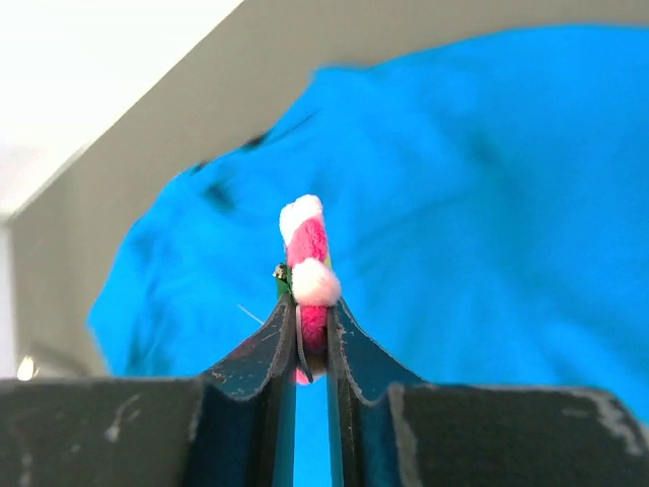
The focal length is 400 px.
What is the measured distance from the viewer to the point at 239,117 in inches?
14.21

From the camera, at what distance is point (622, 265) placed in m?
0.18

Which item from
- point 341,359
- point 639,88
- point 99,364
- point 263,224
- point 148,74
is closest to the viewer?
point 341,359

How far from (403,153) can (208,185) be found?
7.49 inches

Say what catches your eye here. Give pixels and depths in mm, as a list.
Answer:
- brooch (306, 253): 125 mm

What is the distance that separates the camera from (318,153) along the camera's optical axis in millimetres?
291

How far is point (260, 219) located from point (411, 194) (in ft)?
0.45

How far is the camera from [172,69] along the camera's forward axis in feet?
1.41

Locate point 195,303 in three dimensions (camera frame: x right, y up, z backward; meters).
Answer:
(-0.123, -0.054, -0.379)

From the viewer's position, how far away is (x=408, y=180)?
9.92 inches

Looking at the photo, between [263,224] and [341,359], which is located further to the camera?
[263,224]

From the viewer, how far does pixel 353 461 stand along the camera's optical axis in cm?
6.1

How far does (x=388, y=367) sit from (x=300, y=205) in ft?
0.23

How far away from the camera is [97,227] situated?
52.6 centimetres

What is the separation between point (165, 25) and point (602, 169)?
0.42 metres

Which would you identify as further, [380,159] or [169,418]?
[380,159]

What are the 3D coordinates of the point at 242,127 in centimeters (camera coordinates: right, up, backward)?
(-7.3, 10.8, -35.7)

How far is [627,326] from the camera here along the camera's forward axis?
7.21 inches
